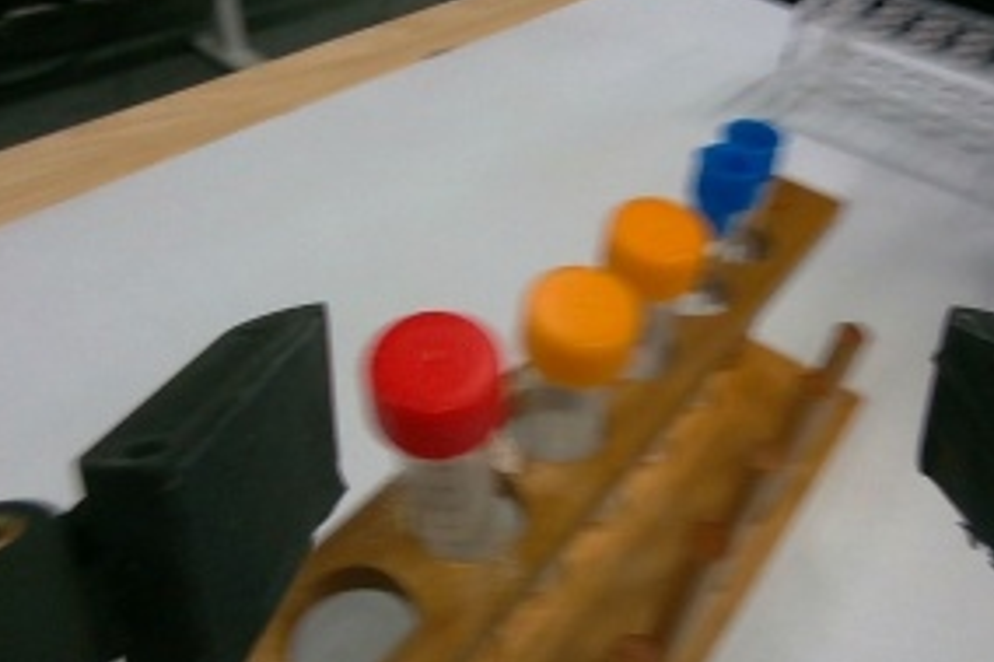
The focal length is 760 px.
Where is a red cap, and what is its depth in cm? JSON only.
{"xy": [432, 359], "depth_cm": 11.6}
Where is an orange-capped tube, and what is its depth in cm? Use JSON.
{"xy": [582, 306], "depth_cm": 13.2}
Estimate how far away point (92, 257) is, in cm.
31.9
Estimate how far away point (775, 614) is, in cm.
22.8
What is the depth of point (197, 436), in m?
0.066
